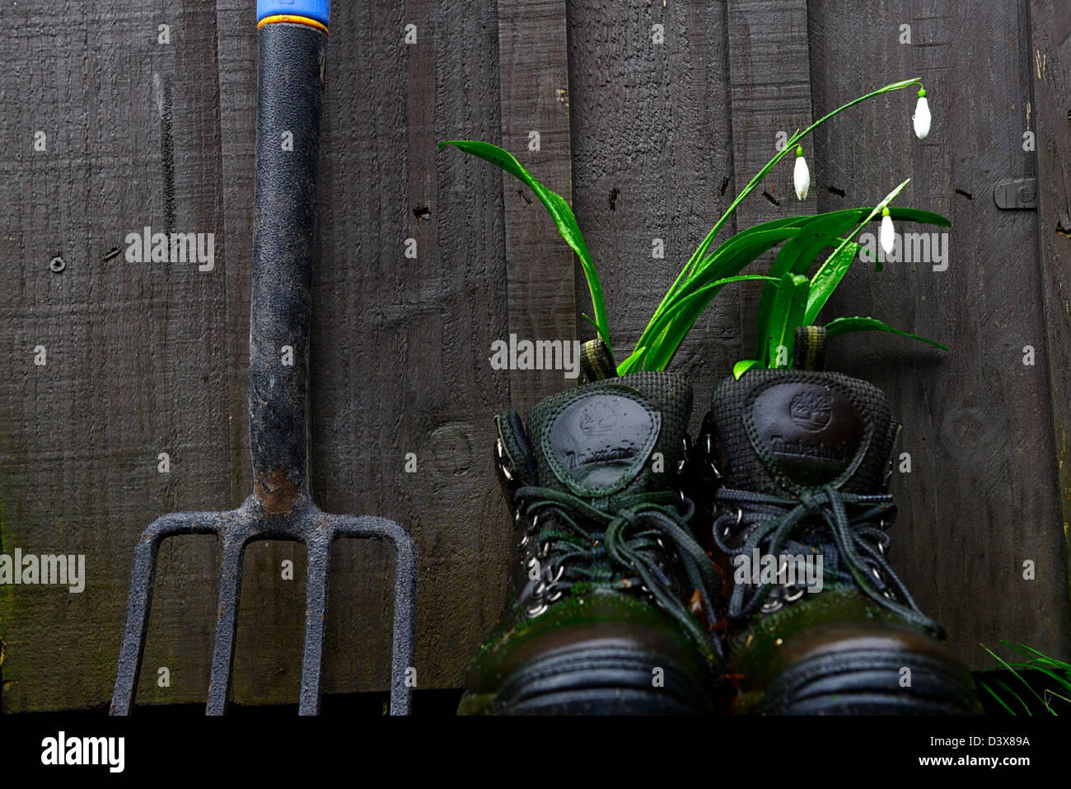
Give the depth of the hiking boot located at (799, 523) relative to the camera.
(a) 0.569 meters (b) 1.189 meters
(a) 0.569 meters

